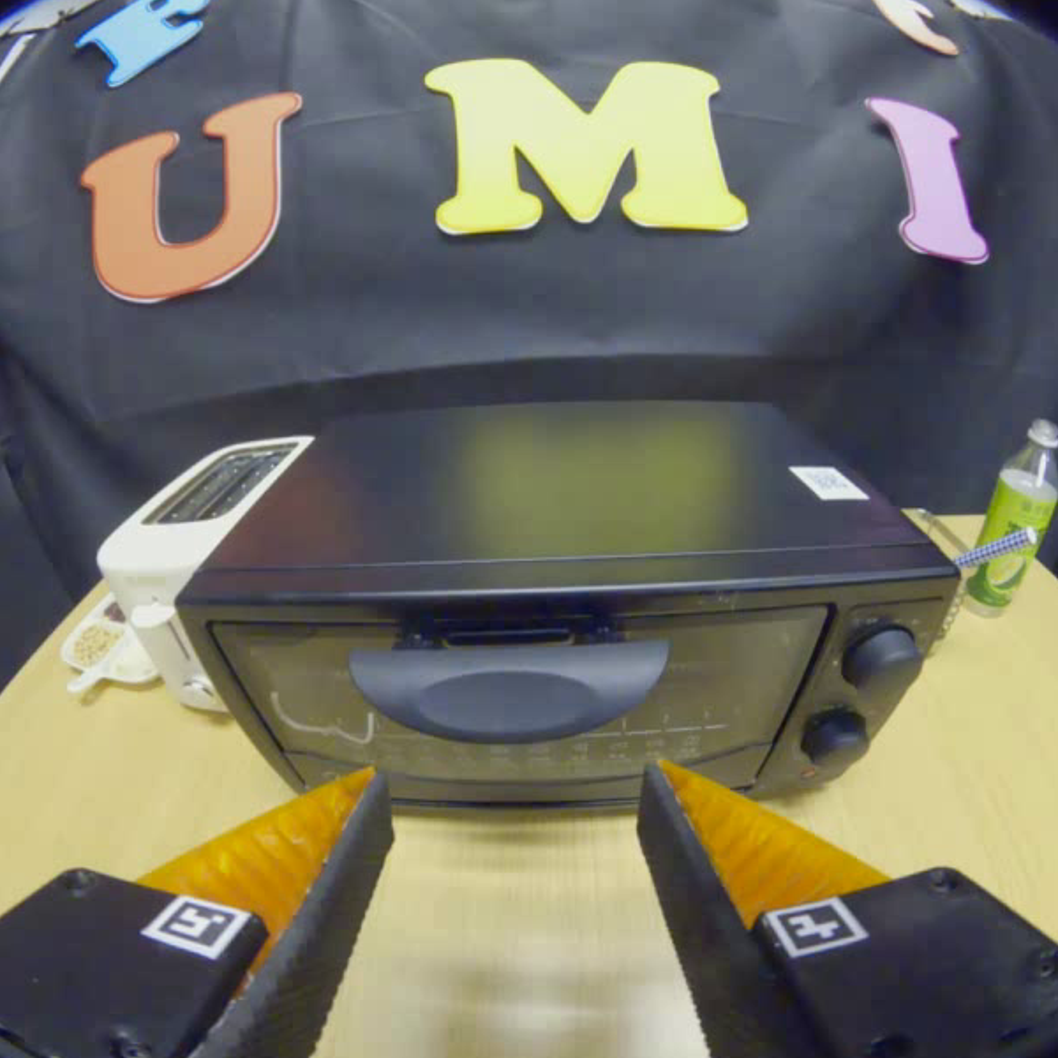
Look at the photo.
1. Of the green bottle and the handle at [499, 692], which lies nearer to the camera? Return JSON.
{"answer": "handle"}
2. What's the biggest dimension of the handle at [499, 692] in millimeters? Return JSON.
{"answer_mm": 94}
